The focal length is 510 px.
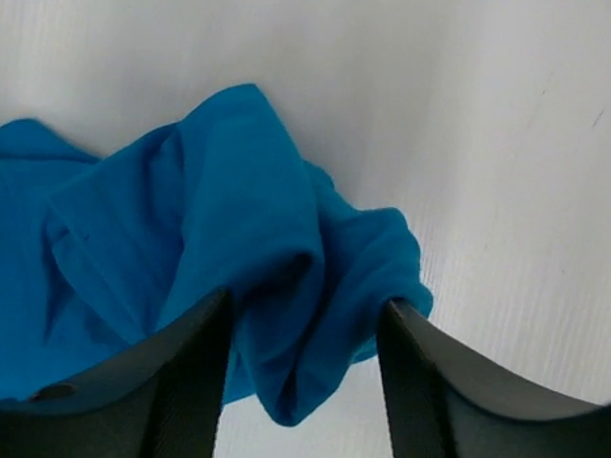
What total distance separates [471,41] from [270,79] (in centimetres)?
10.6

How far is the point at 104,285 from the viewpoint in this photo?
217 mm

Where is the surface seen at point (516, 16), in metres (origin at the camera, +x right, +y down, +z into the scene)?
(0.110, -0.111, 0.265)

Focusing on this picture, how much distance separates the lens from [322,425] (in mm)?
273

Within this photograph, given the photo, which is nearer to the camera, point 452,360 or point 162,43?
point 452,360

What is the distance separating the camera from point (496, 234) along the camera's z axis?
0.270 m

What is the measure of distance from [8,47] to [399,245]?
0.233m

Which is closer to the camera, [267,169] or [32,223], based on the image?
[267,169]

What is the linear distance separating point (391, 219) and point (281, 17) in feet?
0.504

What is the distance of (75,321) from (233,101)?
0.121 metres

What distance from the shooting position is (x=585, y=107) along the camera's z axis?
26.8 cm

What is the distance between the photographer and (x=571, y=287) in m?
0.272

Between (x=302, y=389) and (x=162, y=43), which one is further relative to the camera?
(x=162, y=43)

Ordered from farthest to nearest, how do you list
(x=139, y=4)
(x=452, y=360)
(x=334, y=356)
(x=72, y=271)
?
(x=139, y=4) > (x=72, y=271) > (x=334, y=356) > (x=452, y=360)

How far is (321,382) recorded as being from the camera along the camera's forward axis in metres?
0.144

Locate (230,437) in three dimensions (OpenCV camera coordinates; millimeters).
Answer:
(-40, 112, 273)

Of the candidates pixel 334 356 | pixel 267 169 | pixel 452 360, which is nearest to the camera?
pixel 452 360

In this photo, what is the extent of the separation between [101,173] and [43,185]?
0.036m

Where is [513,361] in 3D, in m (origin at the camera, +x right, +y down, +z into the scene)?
(0.112, 0.072, 0.273)

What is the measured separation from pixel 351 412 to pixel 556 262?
0.448 ft

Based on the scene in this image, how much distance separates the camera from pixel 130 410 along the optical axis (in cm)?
6.8

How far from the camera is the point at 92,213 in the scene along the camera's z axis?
217 mm

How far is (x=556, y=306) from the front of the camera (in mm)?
272
